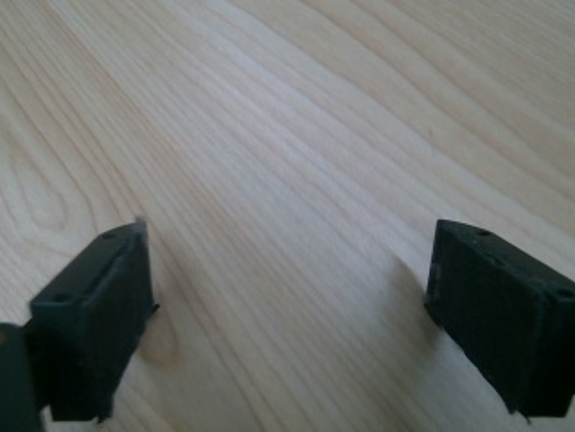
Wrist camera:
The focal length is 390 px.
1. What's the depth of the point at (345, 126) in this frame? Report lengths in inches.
5.4 inches
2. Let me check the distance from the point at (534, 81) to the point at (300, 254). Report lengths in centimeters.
11.3 centimeters
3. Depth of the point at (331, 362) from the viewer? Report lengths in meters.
0.106 meters
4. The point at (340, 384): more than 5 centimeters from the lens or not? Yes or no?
yes
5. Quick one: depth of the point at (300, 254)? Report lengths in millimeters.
117 millimeters
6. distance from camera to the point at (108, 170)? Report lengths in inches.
4.8 inches
